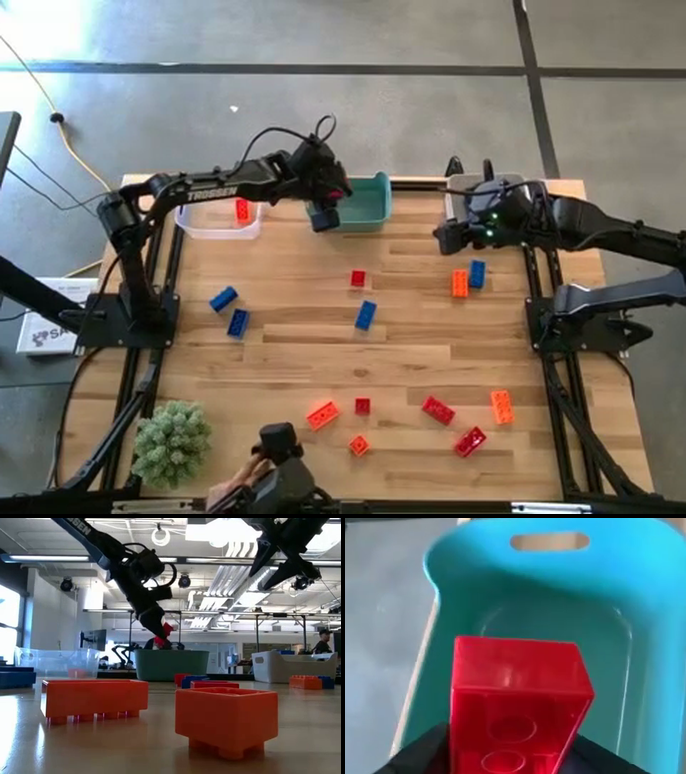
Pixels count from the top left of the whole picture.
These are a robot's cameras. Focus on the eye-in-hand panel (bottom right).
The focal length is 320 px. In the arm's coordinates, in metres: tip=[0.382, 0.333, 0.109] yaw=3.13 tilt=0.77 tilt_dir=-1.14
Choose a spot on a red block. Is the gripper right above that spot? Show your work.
Red block: pixel (516, 726)
Where the gripper would land: (503, 740)
Gap right in the image: about 0.013 m
Gap up in the image: about -0.002 m
Image right, in the arm's axes = (cos(yaw), sin(yaw)) = (cos(3.13), sin(3.13)) = (-1.000, 0.012)
Image up, in the arm's axes = (-sin(yaw), cos(yaw)) = (-0.012, -1.000)
Move = gap right * image right + gap up * image up = 0.013 * (-1.000, 0.012) + (-0.002) * (-0.012, -1.000) = (-0.013, 0.002) m
New position = tip + move = (0.382, 0.333) + (-0.013, 0.002) = (0.369, 0.335) m
Length of the move = sqrt((-0.013)^2 + 0.002^2) = 0.013 m
Lined up (within 0.02 m)? 0.013 < 0.02, so yes
